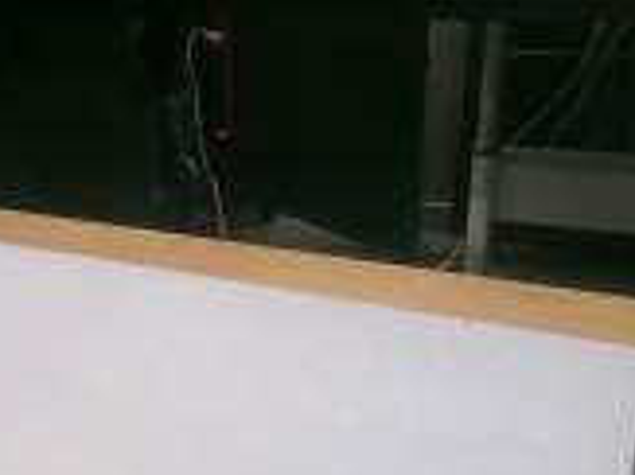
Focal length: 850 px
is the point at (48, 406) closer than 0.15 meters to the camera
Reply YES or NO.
NO
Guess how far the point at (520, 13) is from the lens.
1.08 meters
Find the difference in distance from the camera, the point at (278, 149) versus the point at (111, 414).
1.94 meters
